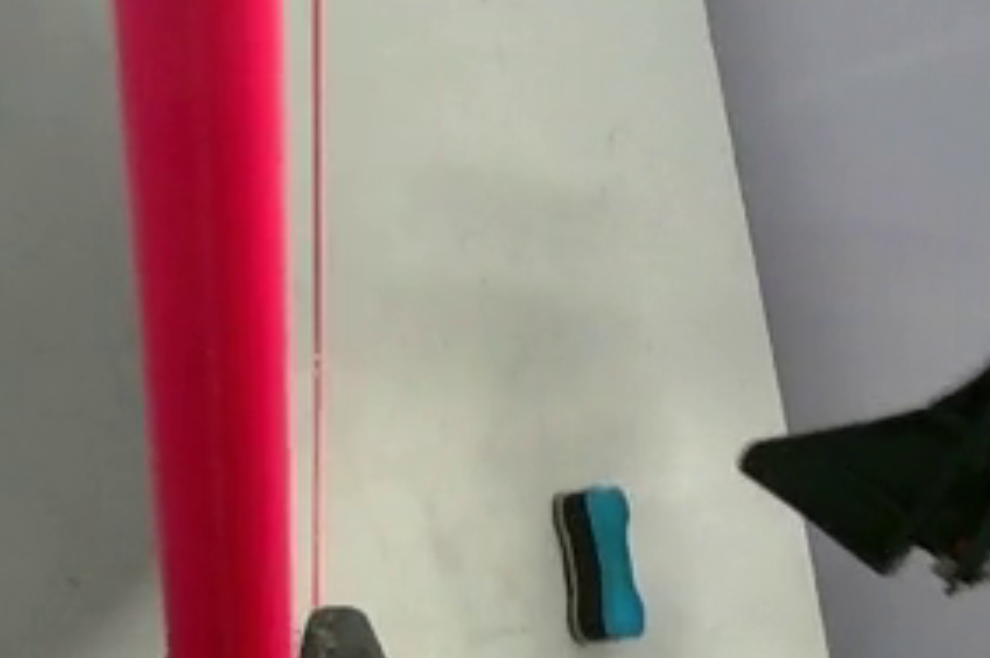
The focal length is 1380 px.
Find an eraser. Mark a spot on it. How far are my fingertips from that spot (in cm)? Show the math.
Where the fingertips would meet: at (291, 633), depth ≈ 14.9 cm
Eraser: at (589, 516), depth ≈ 63.9 cm
Ahead = object depth - fingertip depth = 63.9 - 14.9 = 49.0 cm
Right of the fingertips ≈ 12.1 cm
Down from the fingertips ≈ 0.1 cm
Total distance = √(ahead² + right² + down²) = √(49.0² + 12.1² + 0.1²) = 50.5 cm
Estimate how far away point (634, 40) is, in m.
0.801
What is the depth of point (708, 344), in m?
0.805
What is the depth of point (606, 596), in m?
0.635
